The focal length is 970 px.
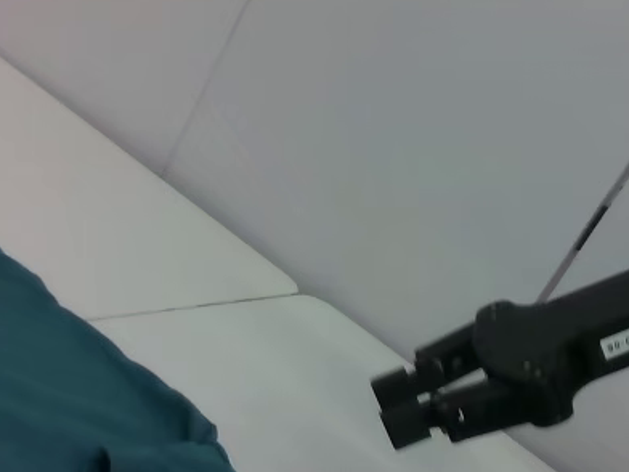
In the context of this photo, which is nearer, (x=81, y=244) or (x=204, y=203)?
(x=81, y=244)

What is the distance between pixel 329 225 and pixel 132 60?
280mm

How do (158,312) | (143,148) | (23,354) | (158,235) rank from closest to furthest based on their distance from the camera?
1. (23,354)
2. (158,312)
3. (158,235)
4. (143,148)

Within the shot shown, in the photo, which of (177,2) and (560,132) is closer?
(560,132)

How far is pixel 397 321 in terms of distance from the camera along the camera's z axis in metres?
0.873

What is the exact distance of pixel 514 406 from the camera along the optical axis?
473 millimetres

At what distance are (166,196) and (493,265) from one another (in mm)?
319

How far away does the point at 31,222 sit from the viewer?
0.719 m

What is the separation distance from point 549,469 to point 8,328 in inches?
18.22

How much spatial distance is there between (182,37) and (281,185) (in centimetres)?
18.3

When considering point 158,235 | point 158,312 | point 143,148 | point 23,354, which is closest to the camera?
point 23,354

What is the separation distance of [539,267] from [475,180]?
91 millimetres

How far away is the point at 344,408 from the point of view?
69.9 centimetres

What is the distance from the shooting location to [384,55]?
0.871 metres

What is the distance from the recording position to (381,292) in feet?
2.889

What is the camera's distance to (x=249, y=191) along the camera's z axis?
0.946m

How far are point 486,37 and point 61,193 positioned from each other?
14.70 inches

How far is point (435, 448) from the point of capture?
72.0 centimetres

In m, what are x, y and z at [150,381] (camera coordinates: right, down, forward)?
(-0.097, 0.085, 0.570)

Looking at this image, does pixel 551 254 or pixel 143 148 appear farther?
pixel 143 148

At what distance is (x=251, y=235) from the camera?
3.102 ft

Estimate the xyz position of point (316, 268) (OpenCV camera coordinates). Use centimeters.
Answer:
(0.2, 3.1, 91.1)

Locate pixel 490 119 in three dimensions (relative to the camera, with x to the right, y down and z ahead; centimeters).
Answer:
(14.6, -9.7, 82.6)
